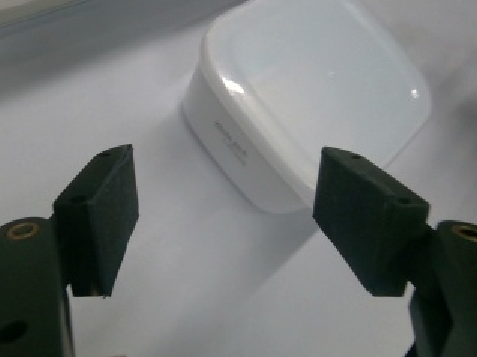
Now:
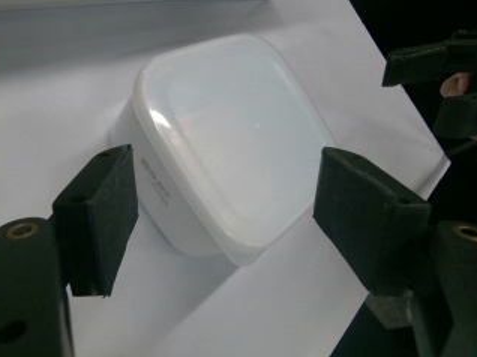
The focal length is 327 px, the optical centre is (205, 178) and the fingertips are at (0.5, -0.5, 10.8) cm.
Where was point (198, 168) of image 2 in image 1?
[274, 126]
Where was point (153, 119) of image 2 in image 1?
[224, 82]
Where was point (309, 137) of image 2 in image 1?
[396, 79]
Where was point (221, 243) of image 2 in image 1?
[305, 198]
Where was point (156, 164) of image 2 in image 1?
[231, 126]
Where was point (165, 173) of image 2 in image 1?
[241, 133]
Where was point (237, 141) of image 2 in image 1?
[313, 94]
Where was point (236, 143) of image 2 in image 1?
[312, 96]
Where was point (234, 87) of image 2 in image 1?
[305, 37]
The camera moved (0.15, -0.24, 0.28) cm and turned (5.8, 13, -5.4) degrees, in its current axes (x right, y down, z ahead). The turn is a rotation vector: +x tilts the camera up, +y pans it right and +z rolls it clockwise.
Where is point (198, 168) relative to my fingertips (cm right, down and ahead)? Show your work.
In image 1: (274, 126)
Lens distortion: small
With the camera's turn undone = (274, 126) rotated by (-5.8, -13, 5.4) degrees = (201, 163)
Shift in y = 163 - 168 = -5 px, too small to triangulate
Depth ≈ 15.3 cm
Right of the camera = (x - centre x) * depth / focal length = (198 - 205) * 15.3 / 327 = -0.3 cm
Down from the camera = (y - centre y) * depth / focal length = (168 - 178) * 15.3 / 327 = -0.5 cm
Offset = (right, down, depth) - fingertips = (-0.3, -0.5, 15.3) - (0.5, -0.5, 10.8) = (-0.8, 0.0, 4.5) cm
Between the fingers? no
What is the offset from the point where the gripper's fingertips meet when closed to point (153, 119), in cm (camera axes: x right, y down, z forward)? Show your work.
In image 1: (224, 82)
Lens distortion: small
With the camera's turn undone = (224, 82) rotated by (-5.8, -13, 5.4) degrees = (157, 115)
Shift in x = 157 - 153 = 4 px, too small to triangulate
Depth ≈ 14.9 cm
Right of the camera = (x - centre x) * depth / focal length = (153 - 205) * 14.9 / 327 = -2.4 cm
Down from the camera = (y - centre y) * depth / focal length = (119 - 178) * 14.9 / 327 = -2.7 cm
Offset = (right, down, depth) - fingertips = (-2.4, -2.7, 14.9) - (0.5, -0.5, 10.8) = (-2.9, -2.2, 4.1) cm
Between the fingers? no
